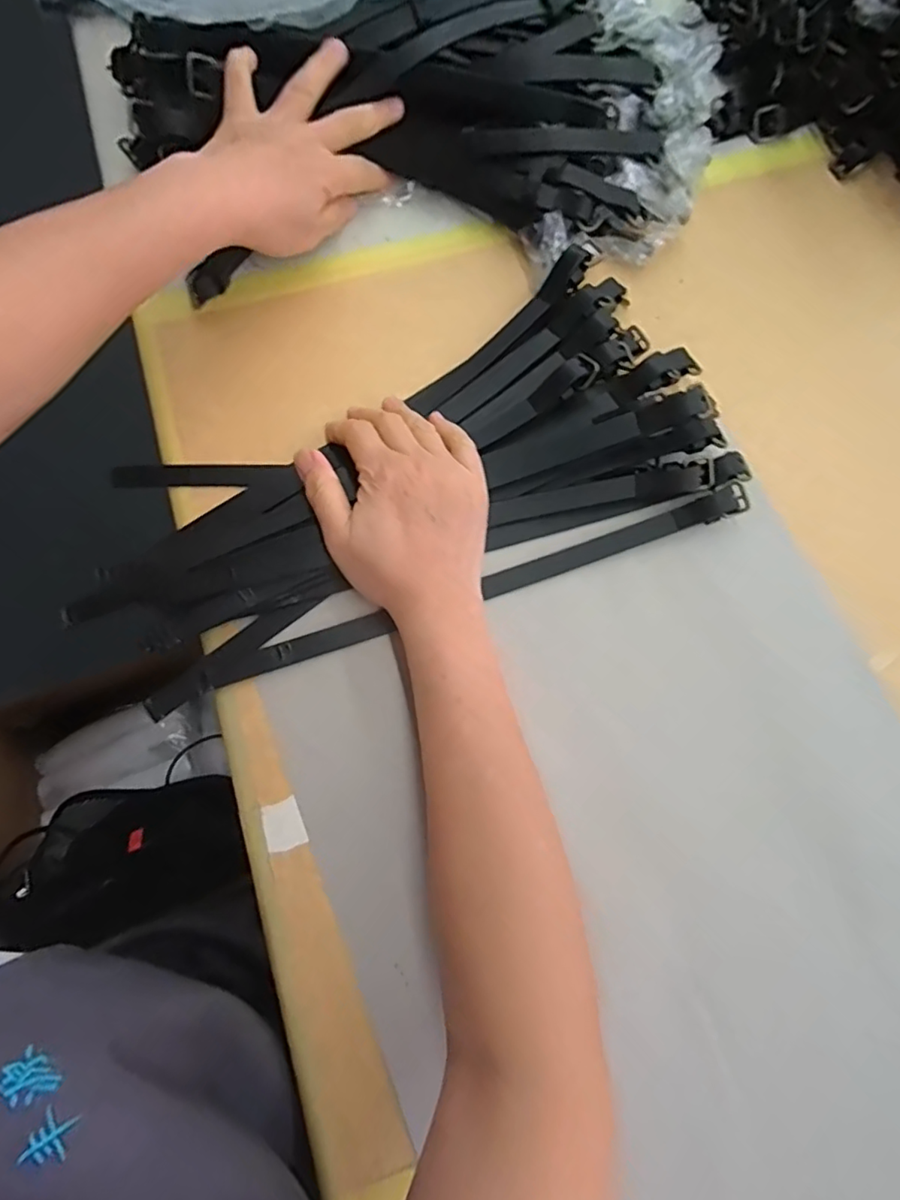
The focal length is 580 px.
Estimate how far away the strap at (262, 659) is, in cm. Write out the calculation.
Edge pixels: (151, 698), (743, 487)
Real span ≈ 40.2 cm
Apparent span = √((743 − 151)² + (698 − 487)²) = 628 px
Distance from the camera = focal length × real span ÷ apparent span = 580 × 40.2 ÷ 628 = 37.1 cm
